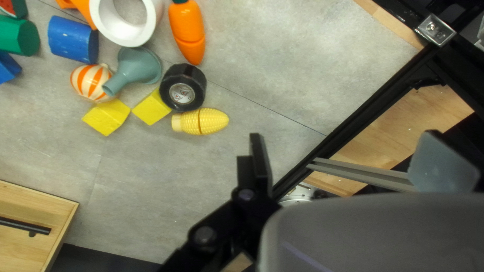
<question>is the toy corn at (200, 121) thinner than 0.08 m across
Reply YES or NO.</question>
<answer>YES</answer>
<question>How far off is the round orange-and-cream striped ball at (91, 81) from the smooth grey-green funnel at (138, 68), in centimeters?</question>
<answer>5.4 cm</answer>
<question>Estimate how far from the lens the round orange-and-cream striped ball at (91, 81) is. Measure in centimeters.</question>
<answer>30.9 cm</answer>
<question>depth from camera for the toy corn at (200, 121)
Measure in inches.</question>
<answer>14.3 in</answer>
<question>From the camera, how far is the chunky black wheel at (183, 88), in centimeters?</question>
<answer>32.9 cm</answer>
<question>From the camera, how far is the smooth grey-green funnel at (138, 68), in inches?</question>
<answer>12.6 in</answer>
